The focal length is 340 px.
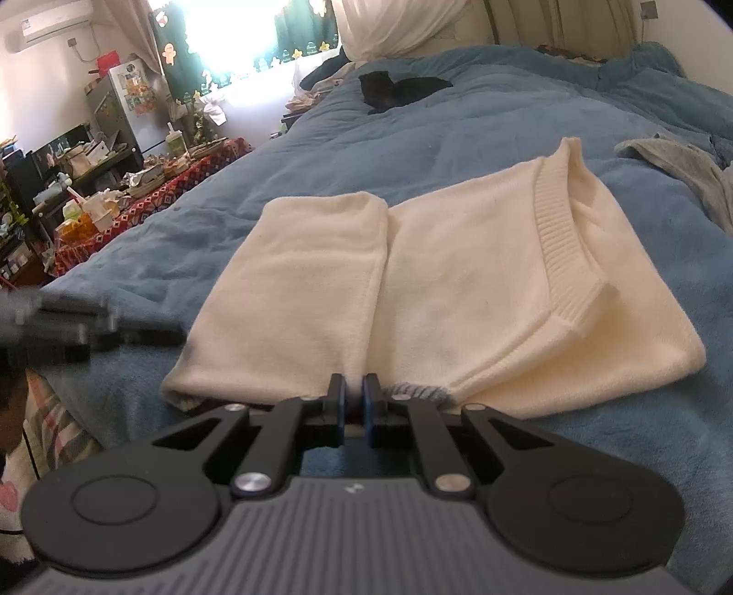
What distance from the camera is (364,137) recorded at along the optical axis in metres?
0.617

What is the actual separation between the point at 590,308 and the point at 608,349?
0.018m

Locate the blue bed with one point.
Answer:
(482, 123)

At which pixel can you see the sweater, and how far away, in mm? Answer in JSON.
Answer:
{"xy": [440, 283], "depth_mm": 166}

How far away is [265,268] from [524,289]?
0.512ft

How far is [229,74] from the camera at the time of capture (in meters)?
1.929

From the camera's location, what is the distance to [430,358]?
0.139m

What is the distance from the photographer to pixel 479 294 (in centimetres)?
15.0

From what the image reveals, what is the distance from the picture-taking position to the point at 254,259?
0.227m

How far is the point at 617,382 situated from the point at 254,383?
6.30 inches

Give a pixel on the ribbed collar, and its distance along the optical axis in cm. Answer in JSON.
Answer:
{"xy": [556, 242], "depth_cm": 14.3}

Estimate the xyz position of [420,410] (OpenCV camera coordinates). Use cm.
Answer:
(1.9, 3.1, 9.2)

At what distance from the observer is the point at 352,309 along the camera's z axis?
0.171 m

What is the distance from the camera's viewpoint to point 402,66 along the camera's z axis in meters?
1.257

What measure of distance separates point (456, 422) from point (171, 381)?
0.151 meters

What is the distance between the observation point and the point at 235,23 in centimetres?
162.4

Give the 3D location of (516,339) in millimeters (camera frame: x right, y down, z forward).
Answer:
(62, 15, 121)

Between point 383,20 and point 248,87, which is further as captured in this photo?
point 248,87

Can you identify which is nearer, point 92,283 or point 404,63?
point 92,283

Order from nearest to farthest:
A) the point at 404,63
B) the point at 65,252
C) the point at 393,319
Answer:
the point at 393,319 < the point at 65,252 < the point at 404,63
